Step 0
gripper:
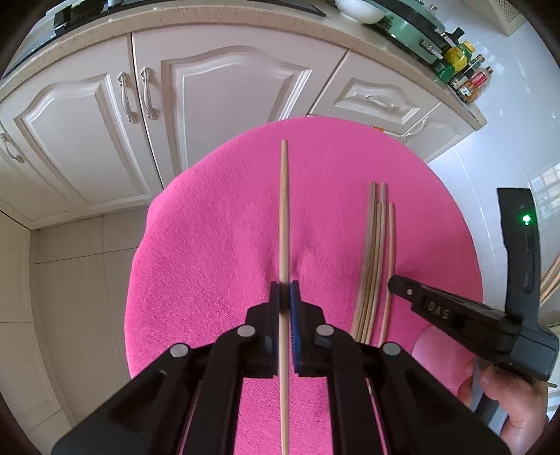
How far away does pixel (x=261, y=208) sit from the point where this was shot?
Estimated at 18.8 cm.

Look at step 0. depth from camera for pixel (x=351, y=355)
The camera is 6.3 cm from pixel (x=351, y=355).

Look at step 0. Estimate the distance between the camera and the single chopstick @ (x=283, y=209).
Close to 13.4 cm.

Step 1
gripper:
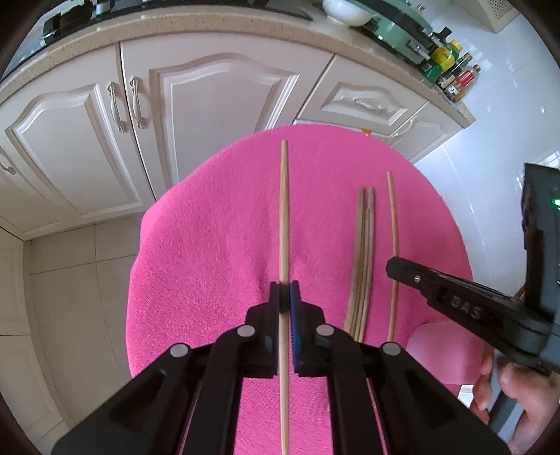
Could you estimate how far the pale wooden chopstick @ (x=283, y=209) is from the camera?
Maybe 14.0 cm.

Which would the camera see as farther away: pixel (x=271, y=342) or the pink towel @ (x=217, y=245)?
It would be the pink towel @ (x=217, y=245).

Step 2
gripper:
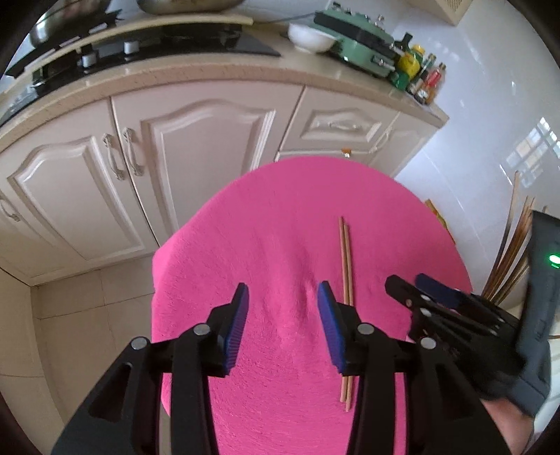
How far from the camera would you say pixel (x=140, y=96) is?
Roughly 26.7 cm.

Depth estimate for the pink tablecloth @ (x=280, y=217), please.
Its depth is about 26.3 cm.

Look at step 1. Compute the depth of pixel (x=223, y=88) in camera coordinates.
Depth: 35.7 cm.

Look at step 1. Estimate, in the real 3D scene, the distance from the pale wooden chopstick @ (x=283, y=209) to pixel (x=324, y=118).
Just about 51.1 cm.

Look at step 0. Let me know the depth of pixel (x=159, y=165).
Close to 54.0 cm.

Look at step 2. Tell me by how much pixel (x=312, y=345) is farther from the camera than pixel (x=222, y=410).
Estimated 5.7 cm.

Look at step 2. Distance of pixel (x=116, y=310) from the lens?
It's 68.0 cm away.

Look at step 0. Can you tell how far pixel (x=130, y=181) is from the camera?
Maybe 56.0 cm.

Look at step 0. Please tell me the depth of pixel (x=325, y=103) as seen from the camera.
About 46.9 cm.

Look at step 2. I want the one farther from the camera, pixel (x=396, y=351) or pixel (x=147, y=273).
That's pixel (x=147, y=273).

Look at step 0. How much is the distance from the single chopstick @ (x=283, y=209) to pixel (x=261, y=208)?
About 5.7 cm, straight-line.

